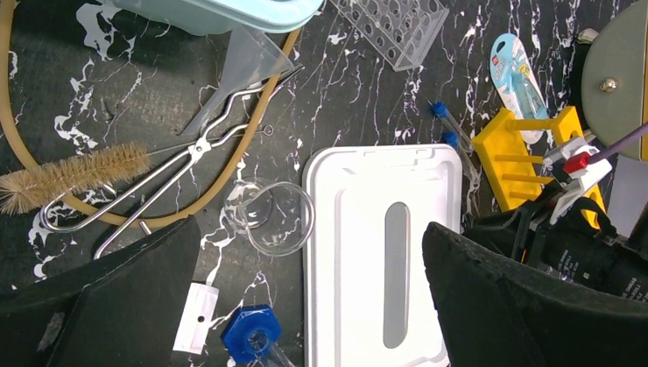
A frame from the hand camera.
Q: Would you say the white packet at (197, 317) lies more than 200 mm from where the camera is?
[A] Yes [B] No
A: A
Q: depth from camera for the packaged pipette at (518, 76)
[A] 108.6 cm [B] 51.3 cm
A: B
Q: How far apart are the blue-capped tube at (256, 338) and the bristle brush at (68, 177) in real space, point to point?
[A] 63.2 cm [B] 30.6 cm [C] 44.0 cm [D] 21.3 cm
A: D
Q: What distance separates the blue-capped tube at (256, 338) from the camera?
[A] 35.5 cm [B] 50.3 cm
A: A
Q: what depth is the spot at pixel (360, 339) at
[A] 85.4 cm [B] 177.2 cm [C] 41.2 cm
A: C
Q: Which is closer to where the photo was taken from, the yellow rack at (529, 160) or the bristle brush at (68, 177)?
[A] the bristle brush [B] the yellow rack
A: A
